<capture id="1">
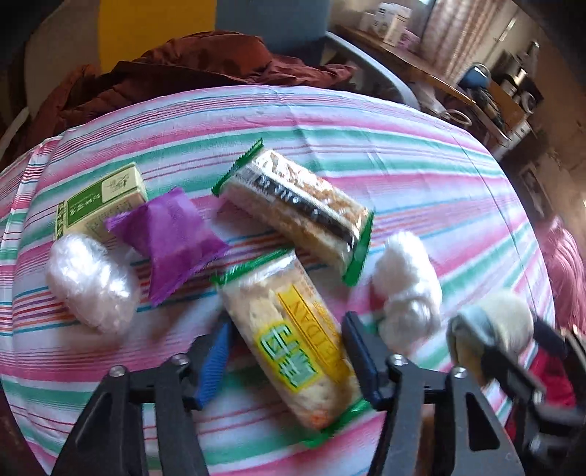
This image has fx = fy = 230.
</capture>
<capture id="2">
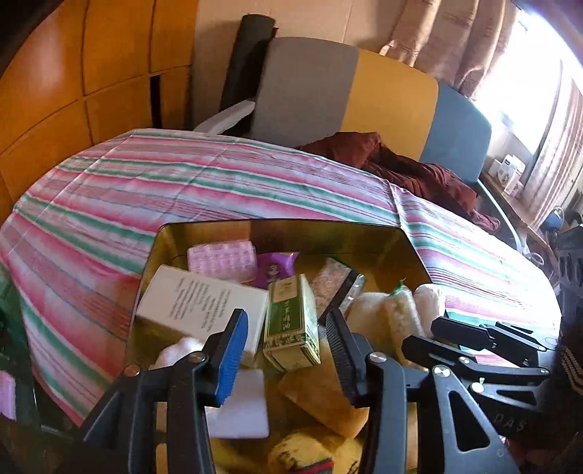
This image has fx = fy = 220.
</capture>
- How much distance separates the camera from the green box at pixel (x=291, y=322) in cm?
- Depth: 14.8 centimeters.
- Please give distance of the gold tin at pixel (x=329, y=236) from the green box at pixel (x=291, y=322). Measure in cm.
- Roughly 12.9 centimeters in a straight line.
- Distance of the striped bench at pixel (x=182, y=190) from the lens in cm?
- Depth: 31.9 centimeters.
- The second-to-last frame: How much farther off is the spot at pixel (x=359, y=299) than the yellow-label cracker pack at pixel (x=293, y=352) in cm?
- Approximately 4.4 centimeters.
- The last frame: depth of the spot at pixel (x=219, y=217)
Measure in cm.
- Roughly 28.9 centimeters.
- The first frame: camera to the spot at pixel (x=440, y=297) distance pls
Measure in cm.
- Estimated at 11.9 centimeters.
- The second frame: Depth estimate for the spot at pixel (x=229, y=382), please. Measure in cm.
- The camera is 7.6 centimeters from the spot at pixel (x=229, y=382).
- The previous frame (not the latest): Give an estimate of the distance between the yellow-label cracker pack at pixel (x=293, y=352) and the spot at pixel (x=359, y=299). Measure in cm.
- roughly 6.5 centimeters
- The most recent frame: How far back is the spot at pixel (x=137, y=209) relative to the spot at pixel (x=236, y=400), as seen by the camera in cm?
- About 14.3 centimeters.
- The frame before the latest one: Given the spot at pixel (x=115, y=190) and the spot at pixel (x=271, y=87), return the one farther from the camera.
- The spot at pixel (x=271, y=87) sits farther back.
